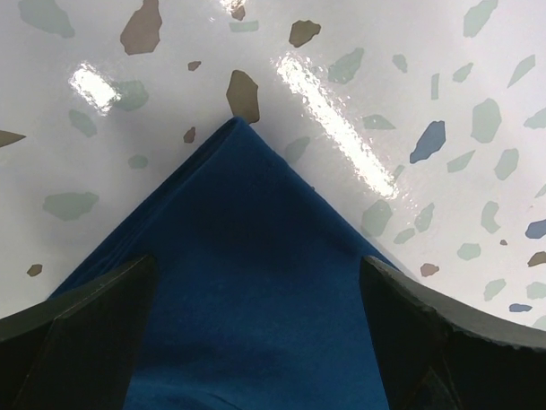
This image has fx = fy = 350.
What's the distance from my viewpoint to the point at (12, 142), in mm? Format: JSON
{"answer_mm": 129}

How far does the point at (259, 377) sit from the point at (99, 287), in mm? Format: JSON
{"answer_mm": 116}

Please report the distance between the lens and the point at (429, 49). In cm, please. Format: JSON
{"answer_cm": 13.9}

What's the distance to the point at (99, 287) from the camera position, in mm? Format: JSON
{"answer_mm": 105}

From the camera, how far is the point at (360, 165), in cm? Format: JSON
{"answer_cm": 15.4}

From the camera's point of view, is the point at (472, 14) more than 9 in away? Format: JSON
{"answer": false}

